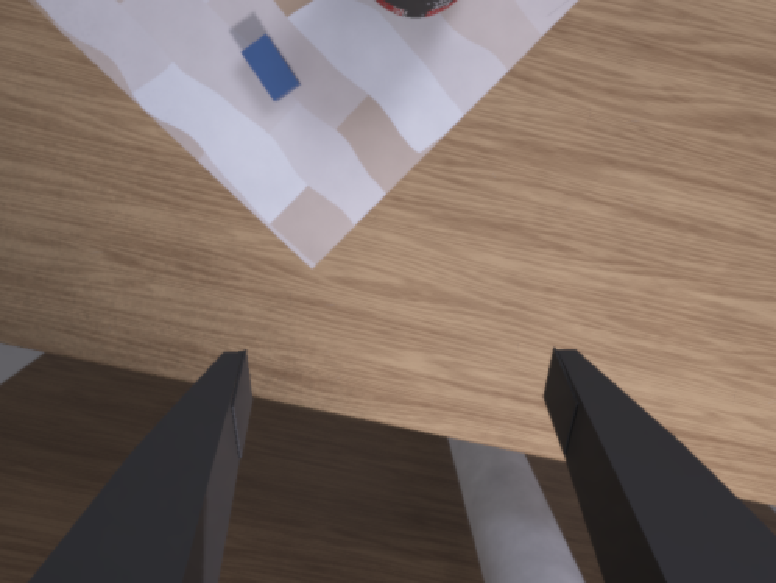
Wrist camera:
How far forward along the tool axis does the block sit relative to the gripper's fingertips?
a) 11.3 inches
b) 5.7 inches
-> a
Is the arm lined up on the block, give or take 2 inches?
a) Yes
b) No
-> b
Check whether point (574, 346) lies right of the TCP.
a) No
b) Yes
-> b
